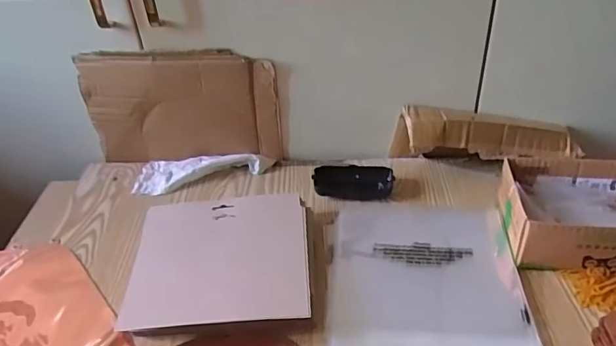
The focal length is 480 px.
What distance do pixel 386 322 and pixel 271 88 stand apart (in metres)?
0.356

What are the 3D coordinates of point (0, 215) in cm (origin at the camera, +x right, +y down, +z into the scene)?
(-67.4, 9.4, 105.2)

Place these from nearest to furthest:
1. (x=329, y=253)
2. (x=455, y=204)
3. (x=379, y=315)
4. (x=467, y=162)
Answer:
(x=379, y=315) < (x=329, y=253) < (x=455, y=204) < (x=467, y=162)

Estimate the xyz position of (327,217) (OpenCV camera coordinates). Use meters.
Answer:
(0.027, 0.060, 0.640)

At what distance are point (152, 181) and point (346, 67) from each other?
359mm

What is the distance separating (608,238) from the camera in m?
0.508

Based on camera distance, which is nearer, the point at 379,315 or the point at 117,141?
the point at 379,315

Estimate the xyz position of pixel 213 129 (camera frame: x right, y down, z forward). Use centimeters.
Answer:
(-14.4, -6.7, 73.6)

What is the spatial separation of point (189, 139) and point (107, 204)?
0.153m

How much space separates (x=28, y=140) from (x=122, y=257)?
0.675 m

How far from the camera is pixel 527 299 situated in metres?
0.524

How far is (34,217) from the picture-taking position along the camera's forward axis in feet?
2.258

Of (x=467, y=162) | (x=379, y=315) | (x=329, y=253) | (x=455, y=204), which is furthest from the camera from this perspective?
(x=467, y=162)

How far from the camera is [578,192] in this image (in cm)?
60.6

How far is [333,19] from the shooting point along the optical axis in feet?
2.515

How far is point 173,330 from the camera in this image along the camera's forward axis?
52.1cm

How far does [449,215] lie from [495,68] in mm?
219

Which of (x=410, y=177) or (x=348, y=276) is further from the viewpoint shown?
(x=410, y=177)

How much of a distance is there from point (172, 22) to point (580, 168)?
0.558 meters

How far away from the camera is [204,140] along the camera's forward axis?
2.460ft

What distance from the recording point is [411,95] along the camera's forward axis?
77.8 cm

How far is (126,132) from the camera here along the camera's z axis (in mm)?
741

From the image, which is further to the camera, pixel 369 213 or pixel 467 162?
pixel 467 162
